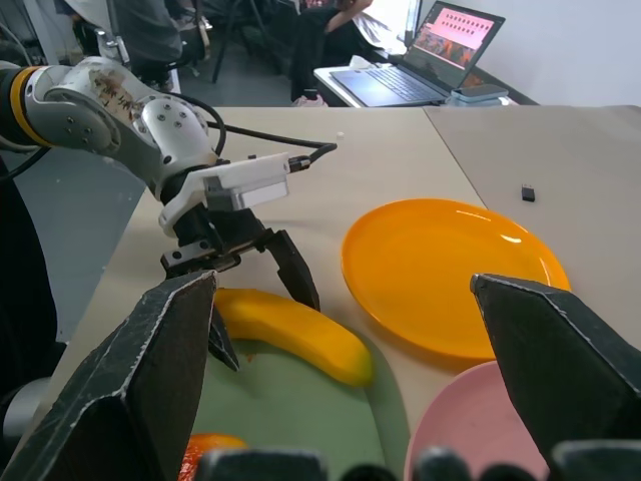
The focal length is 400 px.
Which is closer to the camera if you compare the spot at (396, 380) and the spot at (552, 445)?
spot at (552, 445)

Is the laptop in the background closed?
No, it's open.

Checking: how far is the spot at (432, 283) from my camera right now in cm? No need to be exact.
35

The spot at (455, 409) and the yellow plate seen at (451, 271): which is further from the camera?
yellow plate seen at (451, 271)

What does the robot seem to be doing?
Moving a banana on or off a plate

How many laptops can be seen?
One

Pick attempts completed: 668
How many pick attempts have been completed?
668 pick attempts

